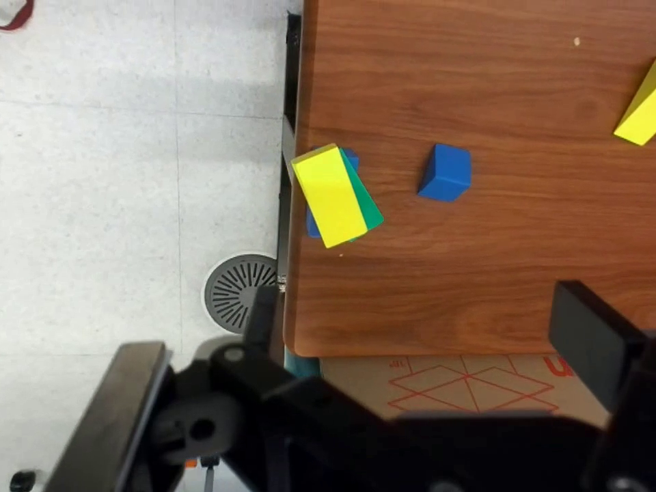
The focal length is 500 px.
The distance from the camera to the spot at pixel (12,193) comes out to 1058 mm.
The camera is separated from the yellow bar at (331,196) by 307 mm.
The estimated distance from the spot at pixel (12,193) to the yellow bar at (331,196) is 1005 mm.
